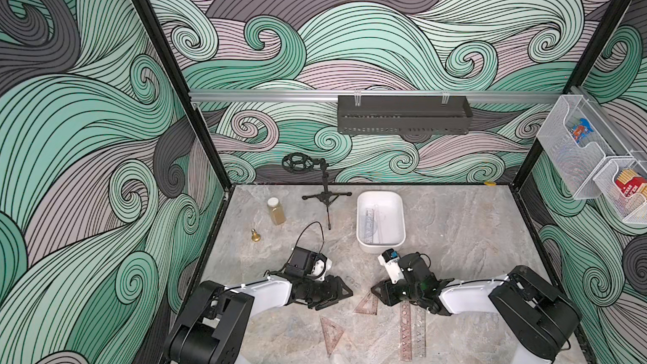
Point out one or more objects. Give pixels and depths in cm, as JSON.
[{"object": "clear semicircle protractor", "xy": [370, 224], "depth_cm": 110.7}, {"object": "pink set square", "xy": [332, 333], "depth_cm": 85.6}, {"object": "black tripod headphone stand", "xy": [299, 163], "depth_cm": 97.0}, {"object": "spice jar with white lid", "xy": [278, 217], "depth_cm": 108.7}, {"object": "red box in bin", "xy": [632, 184], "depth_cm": 66.6}, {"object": "blue red packet", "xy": [580, 131], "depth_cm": 85.3}]
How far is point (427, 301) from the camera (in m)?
0.72
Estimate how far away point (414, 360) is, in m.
0.81
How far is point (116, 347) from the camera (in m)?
0.71
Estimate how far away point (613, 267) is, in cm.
81.7
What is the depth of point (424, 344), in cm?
84.1
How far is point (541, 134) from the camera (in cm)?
96.4
